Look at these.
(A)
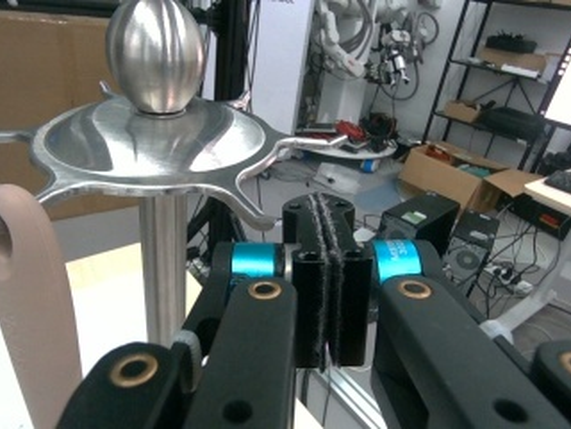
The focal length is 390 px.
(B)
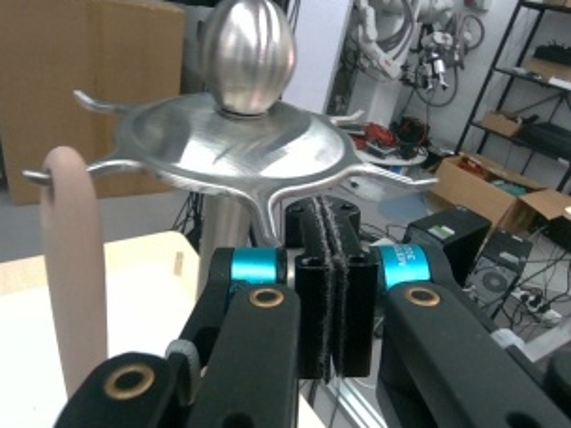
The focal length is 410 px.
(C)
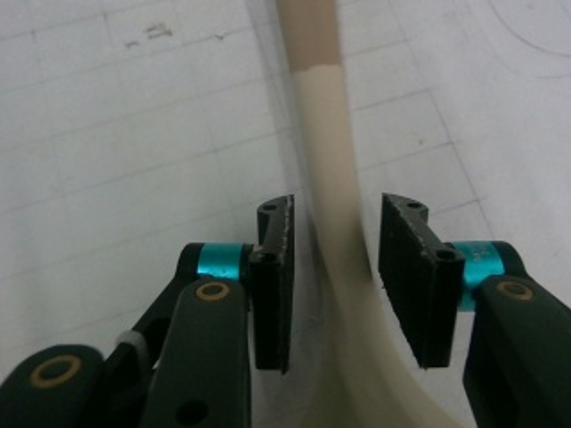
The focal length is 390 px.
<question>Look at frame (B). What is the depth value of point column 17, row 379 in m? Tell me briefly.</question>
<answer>Point column 17, row 379 sits 0.45m from the camera.</answer>
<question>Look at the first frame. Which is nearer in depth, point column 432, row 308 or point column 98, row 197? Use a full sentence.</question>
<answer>Looking at point column 432, row 308 and point column 98, row 197, the camera sits closer to point column 432, row 308.</answer>
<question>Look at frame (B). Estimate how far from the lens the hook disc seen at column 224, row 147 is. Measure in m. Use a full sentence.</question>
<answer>The camera sees the hook disc seen at column 224, row 147 at a depth of 0.12m.</answer>
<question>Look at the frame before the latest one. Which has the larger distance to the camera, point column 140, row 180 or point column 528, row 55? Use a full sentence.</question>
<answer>Of the pair point column 140, row 180 and point column 528, row 55, the one farther out is point column 528, row 55.</answer>
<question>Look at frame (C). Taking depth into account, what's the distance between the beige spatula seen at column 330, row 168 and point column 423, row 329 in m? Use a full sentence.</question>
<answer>The straight-line distance between the beige spatula seen at column 330, row 168 and point column 423, row 329 is 0.06m.</answer>
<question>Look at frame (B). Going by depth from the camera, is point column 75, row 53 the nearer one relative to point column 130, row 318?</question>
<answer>Nope</answer>
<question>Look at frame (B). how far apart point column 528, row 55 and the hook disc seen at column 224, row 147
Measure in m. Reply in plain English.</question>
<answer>Straight-line distance, point column 528, row 55 to the hook disc seen at column 224, row 147: 3.09m.</answer>
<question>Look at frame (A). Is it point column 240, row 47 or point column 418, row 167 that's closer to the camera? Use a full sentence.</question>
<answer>In the comparison between point column 240, row 47 and point column 418, row 167, the closer to the camera is point column 240, row 47.</answer>
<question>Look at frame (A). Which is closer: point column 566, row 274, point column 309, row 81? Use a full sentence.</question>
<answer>Comparing point column 566, row 274 with point column 309, row 81, the nearer to the camera is point column 566, row 274.</answer>
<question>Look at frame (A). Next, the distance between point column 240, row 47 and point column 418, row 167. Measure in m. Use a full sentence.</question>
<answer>The 3D distance between point column 240, row 47 and point column 418, row 167 comes to 1.58m.</answer>
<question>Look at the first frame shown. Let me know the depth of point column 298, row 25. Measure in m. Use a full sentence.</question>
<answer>In camera coordinates, point column 298, row 25 has a depth of 2.15m.</answer>
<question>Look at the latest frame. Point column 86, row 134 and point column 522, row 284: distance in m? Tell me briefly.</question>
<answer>Point column 86, row 134 and point column 522, row 284 are 0.12m apart.</answer>
